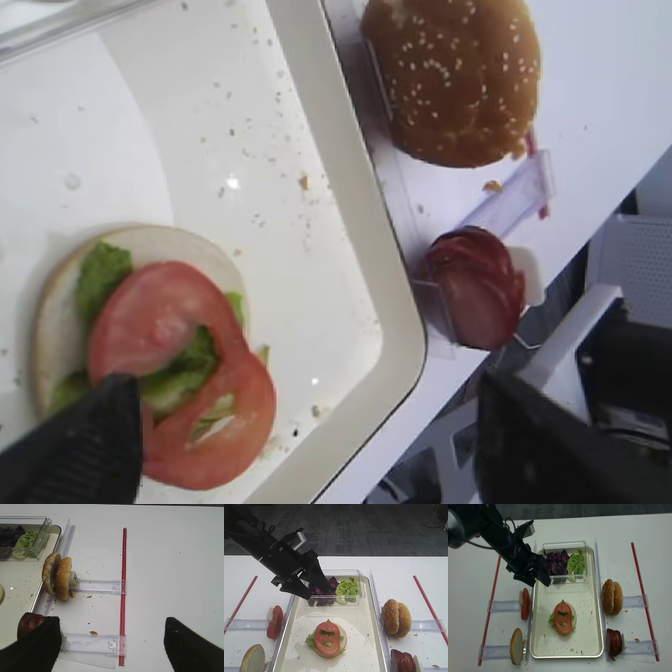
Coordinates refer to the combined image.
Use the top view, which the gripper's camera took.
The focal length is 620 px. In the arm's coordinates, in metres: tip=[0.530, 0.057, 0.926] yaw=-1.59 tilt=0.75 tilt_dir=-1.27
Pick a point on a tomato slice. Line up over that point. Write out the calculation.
Tomato slice: pixel (231, 390)
Going straight down, the gripper lands at: (58, 312)
Error right in the image ≈ 0.056 m
Error up in the image ≈ -0.036 m
Image right, in the arm's axes = (cos(yaw), sin(yaw)) = (cos(-1.59), sin(-1.59)) = (-0.019, -1.000)
Image up, in the arm's axes = (-sin(yaw), cos(yaw)) = (1.000, -0.019)
Move = error right × image right + error up × image up = 0.056 × (-0.019, -1.000) + (-0.036) × (1.000, -0.019) = (-0.037, -0.055) m
New position = tip + move = (0.530, 0.057) + (-0.037, -0.055) = (0.493, 0.002) m
Distance to move = √((-0.037)² + (-0.055)²) = 0.066 m
Lined up before moving (within 0.02 m)? 0.066 ≥ 0.02, so no
